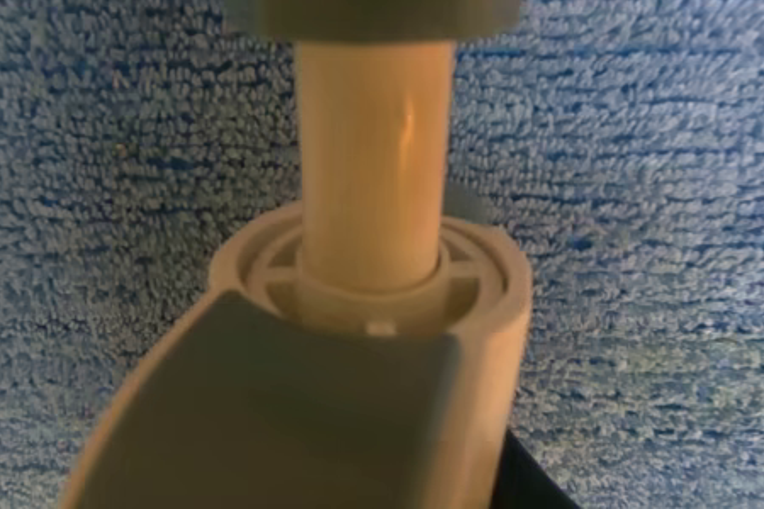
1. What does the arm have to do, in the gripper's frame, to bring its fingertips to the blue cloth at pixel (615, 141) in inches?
I'd say 1.6 in right, 1.8 in up and 0.6 in forward.
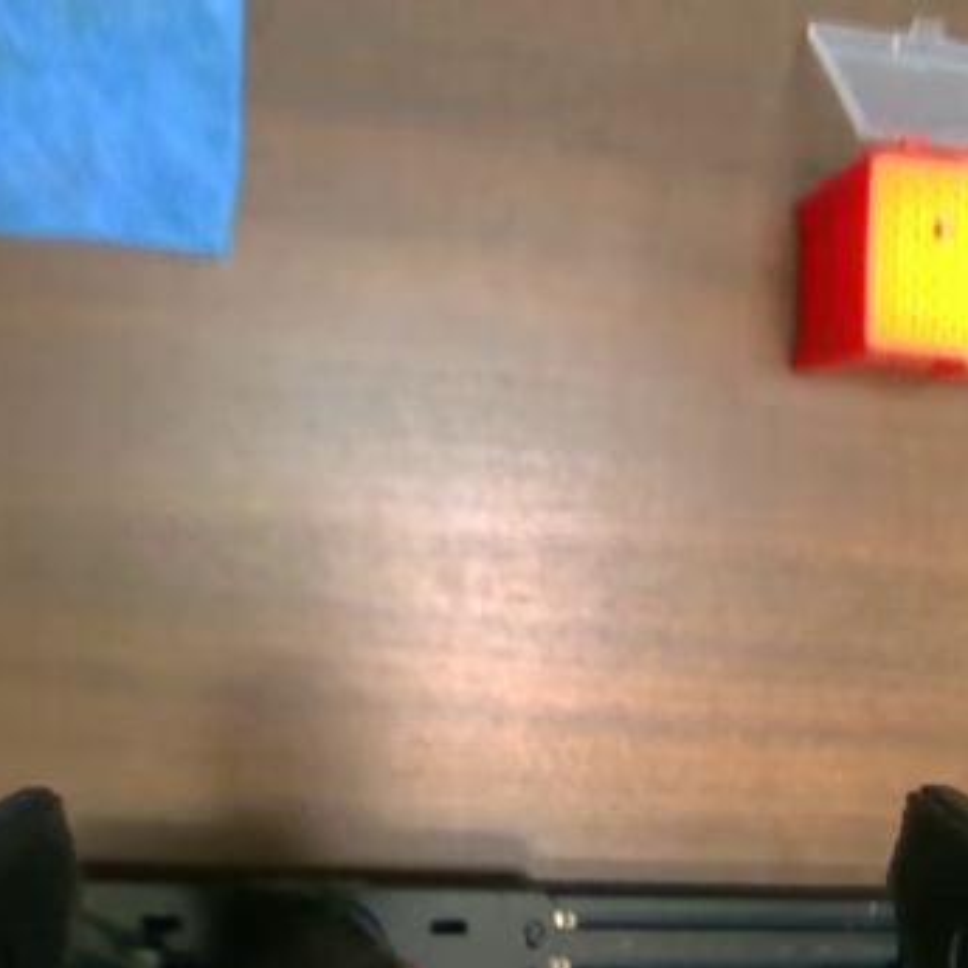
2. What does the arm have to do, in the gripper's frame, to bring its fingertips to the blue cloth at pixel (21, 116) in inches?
I'd say 7.7 in left, 2.1 in up and 12.2 in forward.
